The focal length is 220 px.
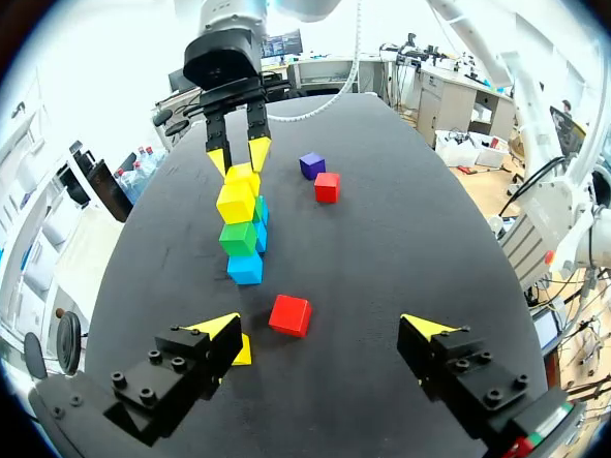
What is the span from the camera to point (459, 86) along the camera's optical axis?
1.189 meters

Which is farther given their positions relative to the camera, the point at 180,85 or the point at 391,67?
the point at 180,85

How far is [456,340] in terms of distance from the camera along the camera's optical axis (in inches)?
2.27

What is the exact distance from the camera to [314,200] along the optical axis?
31.9 cm

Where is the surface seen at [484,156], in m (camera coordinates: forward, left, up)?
(1.444, -1.655, 0.710)

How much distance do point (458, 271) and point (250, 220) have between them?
249 millimetres

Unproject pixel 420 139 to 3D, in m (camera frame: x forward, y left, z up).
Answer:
(0.417, -0.258, 0.209)

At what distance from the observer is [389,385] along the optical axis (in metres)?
0.150

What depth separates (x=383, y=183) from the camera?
327 mm

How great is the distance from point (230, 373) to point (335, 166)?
34.5 cm

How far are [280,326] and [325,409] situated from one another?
0.091 m

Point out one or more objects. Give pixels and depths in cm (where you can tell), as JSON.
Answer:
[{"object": "loose yellow cube", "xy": [244, 349]}, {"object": "small red cube", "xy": [289, 314], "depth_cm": 18.5}]

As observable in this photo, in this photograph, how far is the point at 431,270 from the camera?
0.219m

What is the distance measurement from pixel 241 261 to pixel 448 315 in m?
0.231

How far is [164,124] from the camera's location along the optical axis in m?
2.034

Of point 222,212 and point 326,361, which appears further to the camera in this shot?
point 222,212

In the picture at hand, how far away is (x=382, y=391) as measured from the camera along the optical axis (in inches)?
5.81
